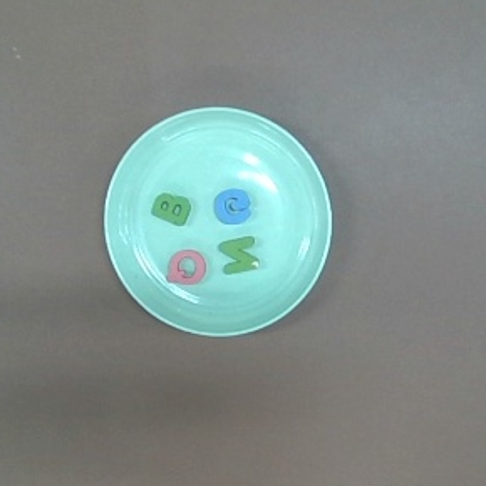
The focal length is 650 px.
(1) What's the depth of the green plate at 217,211 in this frame?
Solution: About 0.583 m
(2) Please check if the green plate at 217,211's width goes beyond 0.3 m. Answer yes or no.
Solution: No
